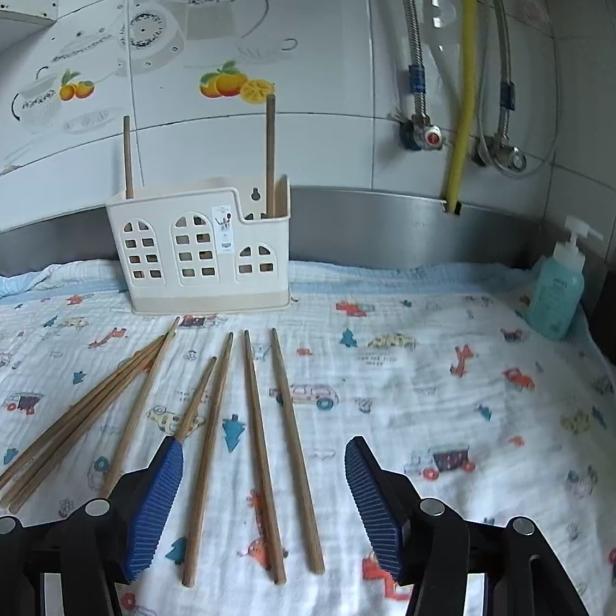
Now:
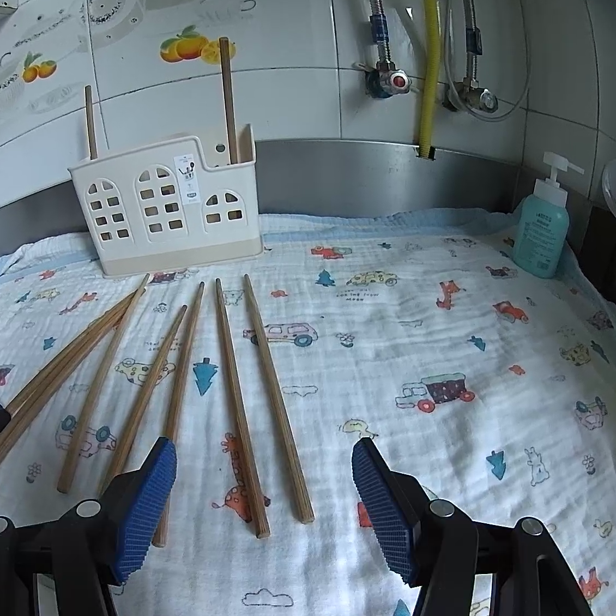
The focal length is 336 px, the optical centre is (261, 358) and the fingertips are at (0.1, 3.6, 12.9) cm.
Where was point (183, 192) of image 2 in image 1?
[218, 241]
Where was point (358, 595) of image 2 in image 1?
out of view
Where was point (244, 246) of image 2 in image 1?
[273, 297]
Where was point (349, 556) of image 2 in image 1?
[352, 603]
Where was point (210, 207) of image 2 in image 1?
[243, 259]
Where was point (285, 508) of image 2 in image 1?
[300, 560]
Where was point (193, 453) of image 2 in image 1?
[220, 506]
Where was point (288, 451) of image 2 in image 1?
[305, 509]
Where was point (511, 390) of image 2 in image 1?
[508, 461]
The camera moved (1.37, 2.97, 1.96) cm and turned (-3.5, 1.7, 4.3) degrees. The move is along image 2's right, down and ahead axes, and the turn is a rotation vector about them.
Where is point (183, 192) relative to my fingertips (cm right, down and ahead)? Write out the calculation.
Same point in image 1: (218, 241)
Lens distortion: too large to triangulate
Depth ≈ 29.2 cm
Right of the camera ≈ -7.6 cm
Down from the camera ≈ -16.2 cm
From the fingertips = (right, down, depth) - fingertips = (-7.6, -16.2, 29.2) - (0.1, 3.6, 12.9) = (-7.7, -19.8, 16.3) cm
Would the fingertips close on that exact spot? no
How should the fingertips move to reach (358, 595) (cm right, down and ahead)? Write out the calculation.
Same point in image 1: out of view, so can't triangulate
Depth ≈ 11.7 cm
Right of the camera ≈ 4.3 cm
Down from the camera ≈ 10.5 cm
From the fingertips = (right, down, depth) - fingertips = (4.3, 10.5, 11.7) - (0.1, 3.6, 12.9) = (4.2, 6.9, -1.2) cm
Would the fingertips close on that exact spot? no
